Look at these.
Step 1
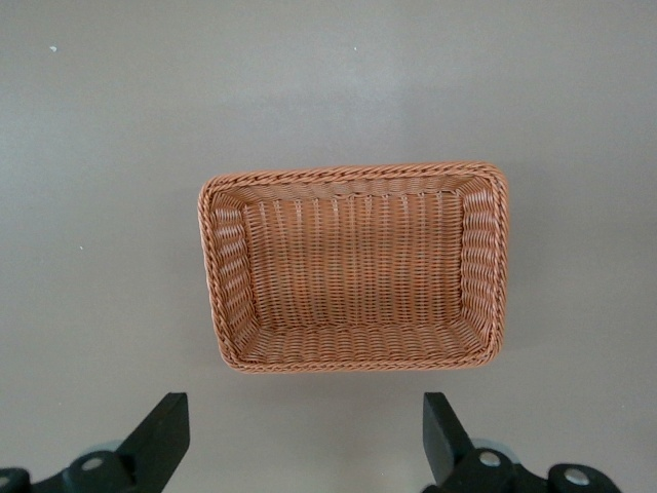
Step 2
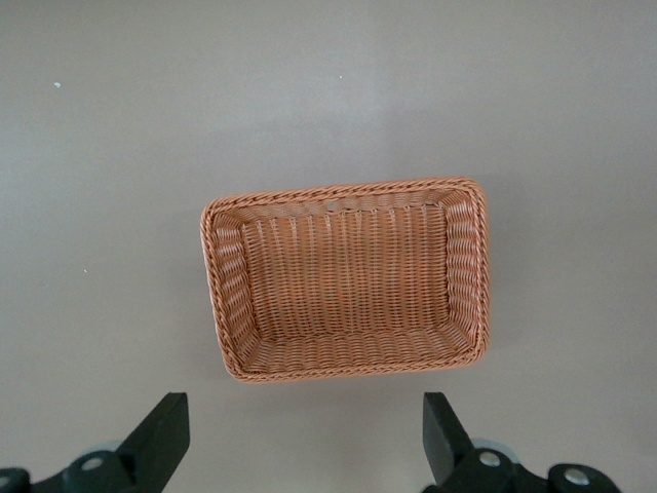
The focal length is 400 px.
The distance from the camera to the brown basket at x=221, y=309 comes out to 49.7 cm.
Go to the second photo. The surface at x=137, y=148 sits 52.0 cm from the camera.
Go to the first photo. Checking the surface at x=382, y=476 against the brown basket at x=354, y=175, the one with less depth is the brown basket at x=354, y=175.
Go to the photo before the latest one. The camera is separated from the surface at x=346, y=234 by 50.4 cm.
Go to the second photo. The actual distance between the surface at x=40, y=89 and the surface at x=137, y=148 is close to 13.9 cm.
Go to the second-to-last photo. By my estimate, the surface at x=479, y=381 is 54.5 cm from the camera.
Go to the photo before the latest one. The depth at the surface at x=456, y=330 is 51.1 cm.
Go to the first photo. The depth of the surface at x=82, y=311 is 54.8 cm.
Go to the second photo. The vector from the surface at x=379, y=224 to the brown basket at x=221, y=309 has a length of 23.2 cm.
